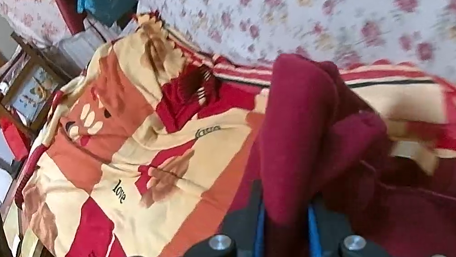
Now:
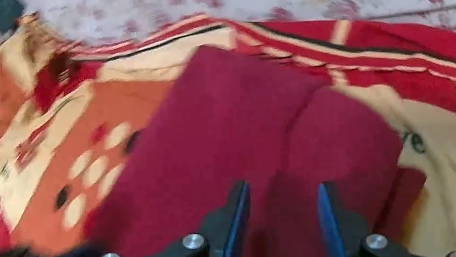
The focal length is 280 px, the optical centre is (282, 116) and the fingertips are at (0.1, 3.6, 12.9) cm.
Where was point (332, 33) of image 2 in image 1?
out of view
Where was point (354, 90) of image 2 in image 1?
out of view
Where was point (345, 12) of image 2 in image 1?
out of view
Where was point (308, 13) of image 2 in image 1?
out of view
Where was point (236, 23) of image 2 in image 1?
[450, 84]
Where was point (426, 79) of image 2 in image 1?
out of view
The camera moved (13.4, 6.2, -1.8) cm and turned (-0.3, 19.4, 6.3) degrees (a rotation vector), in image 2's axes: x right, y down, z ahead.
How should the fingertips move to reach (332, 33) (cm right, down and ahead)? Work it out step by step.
Match in image 1: out of view, so can't triangulate
Depth ≈ 28.0 cm
Right of the camera ≈ 5.3 cm
Down from the camera ≈ -8.6 cm
From the fingertips = (right, down, depth) - fingertips = (5.3, -8.6, 28.0) - (0.1, 3.6, 12.9) = (5.2, -12.2, 15.1) cm
Between the fingers? no
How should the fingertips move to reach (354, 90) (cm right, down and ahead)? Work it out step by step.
Match in image 1: out of view, so can't triangulate
Depth ≈ 25.9 cm
Right of the camera ≈ 6.9 cm
Down from the camera ≈ -2.4 cm
From the fingertips = (right, down, depth) - fingertips = (6.9, -2.4, 25.9) - (0.1, 3.6, 12.9) = (6.8, -6.0, 13.0) cm
Between the fingers? no
